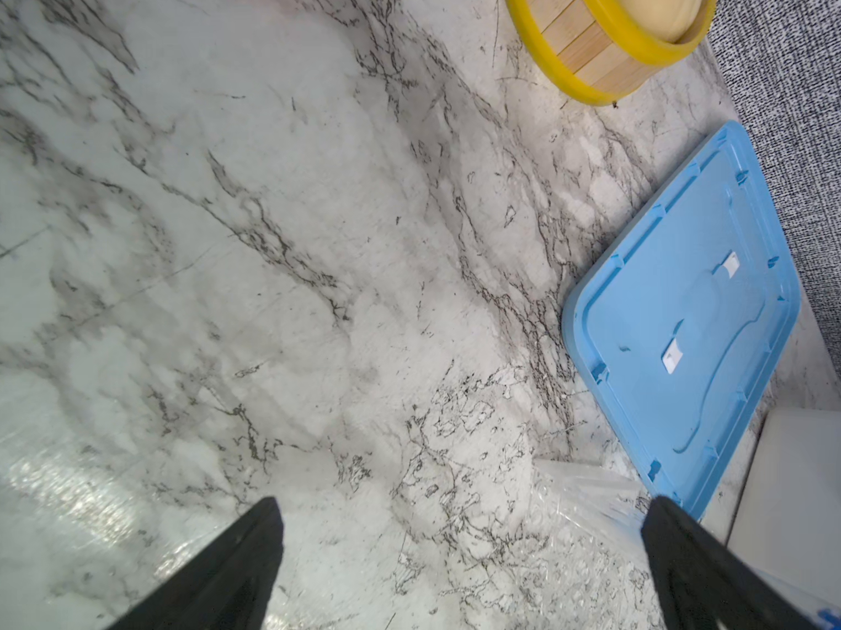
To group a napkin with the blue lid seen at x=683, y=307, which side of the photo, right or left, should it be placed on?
Right

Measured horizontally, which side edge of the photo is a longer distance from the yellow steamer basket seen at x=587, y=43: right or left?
Left

